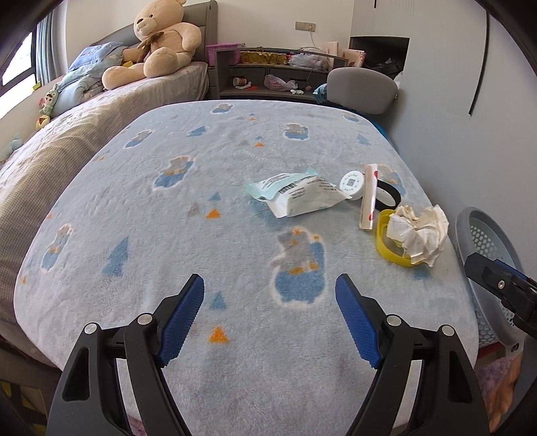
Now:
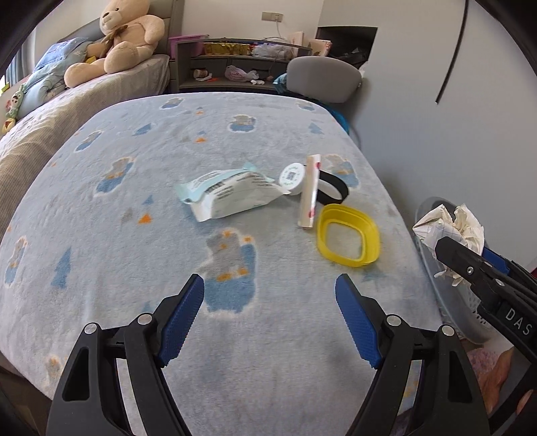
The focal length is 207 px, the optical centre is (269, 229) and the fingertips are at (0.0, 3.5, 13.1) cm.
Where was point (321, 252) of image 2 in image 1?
[379, 252]
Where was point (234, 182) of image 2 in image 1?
[305, 184]
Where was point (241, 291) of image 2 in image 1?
[313, 283]
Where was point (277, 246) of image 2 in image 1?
[341, 244]
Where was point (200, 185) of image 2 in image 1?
[271, 185]
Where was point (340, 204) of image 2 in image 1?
[393, 210]
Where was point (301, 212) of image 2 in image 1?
[362, 215]
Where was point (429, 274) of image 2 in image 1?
[467, 278]
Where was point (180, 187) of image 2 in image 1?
[249, 186]
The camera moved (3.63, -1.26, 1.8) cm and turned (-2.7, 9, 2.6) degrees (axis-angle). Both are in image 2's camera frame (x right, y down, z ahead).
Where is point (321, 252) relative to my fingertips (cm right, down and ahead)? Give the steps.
Same point in image 1: (379, 252)
Lens distortion: too large to triangulate
Depth ≈ 19.9 cm
Right of the camera = (x - centre x) · depth / focal length = (321 - 269) · 19.9 / 207 = 5.0 cm
Down from the camera = (y - centre y) · depth / focal length = (252 - 229) · 19.9 / 207 = 2.2 cm
From the fingertips = (right, down, depth) - fingertips = (5.0, 2.2, 19.9) - (0.0, 3.5, 13.1) = (5.0, -1.3, 6.8) cm
Is that point where the fingertips would close? no
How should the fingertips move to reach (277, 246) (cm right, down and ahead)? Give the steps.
Same point in image 1: (341, 244)
Lens distortion: too large to triangulate
Depth ≈ 20.1 cm
Right of the camera = (x - centre x) · depth / focal length = (277 - 269) · 20.1 / 207 = 0.8 cm
Down from the camera = (y - centre y) · depth / focal length = (246 - 229) · 20.1 / 207 = 1.7 cm
From the fingertips = (right, down, depth) - fingertips = (0.8, 1.7, 20.1) - (0.0, 3.5, 13.1) = (0.8, -1.8, 7.0) cm
Is that point where the fingertips would close? no
